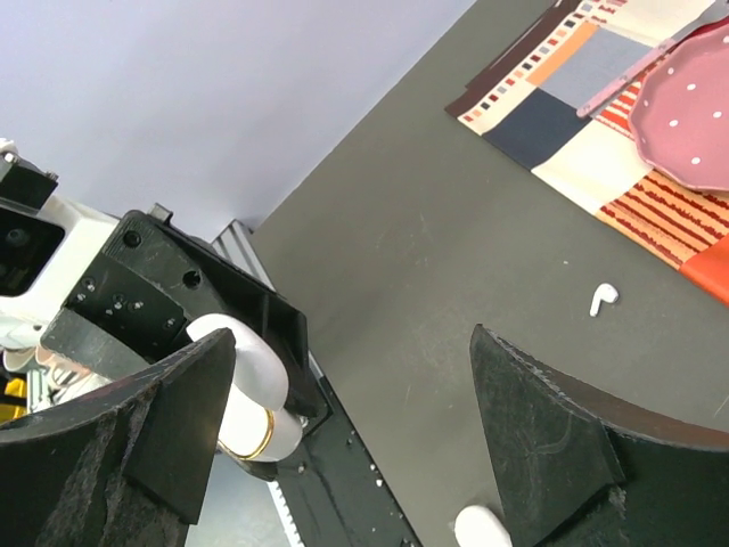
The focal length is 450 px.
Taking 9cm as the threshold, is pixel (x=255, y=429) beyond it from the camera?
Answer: Yes
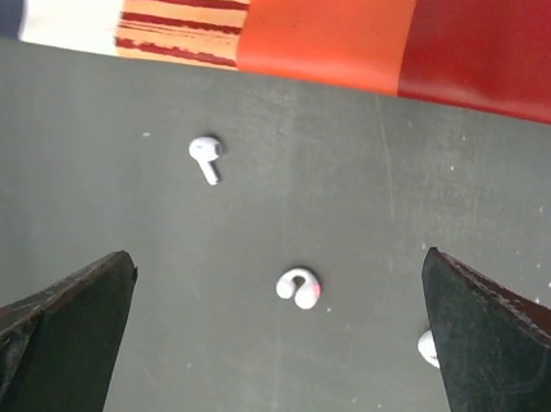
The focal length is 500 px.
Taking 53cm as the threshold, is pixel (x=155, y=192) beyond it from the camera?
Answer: No
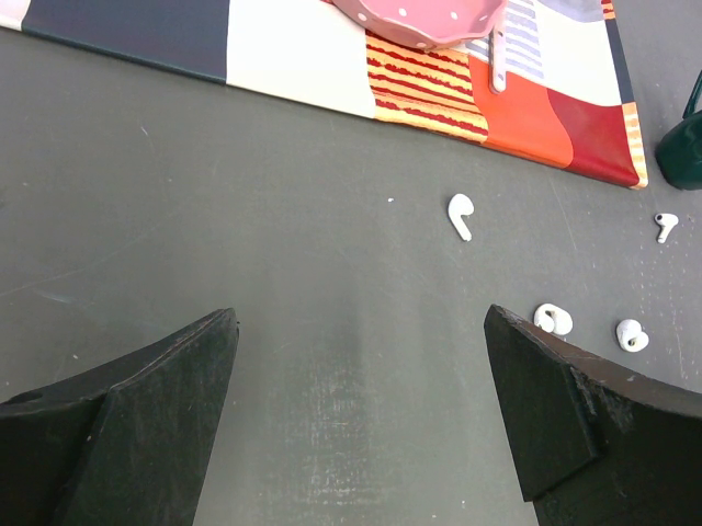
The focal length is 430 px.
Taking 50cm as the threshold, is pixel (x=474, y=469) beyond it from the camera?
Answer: No
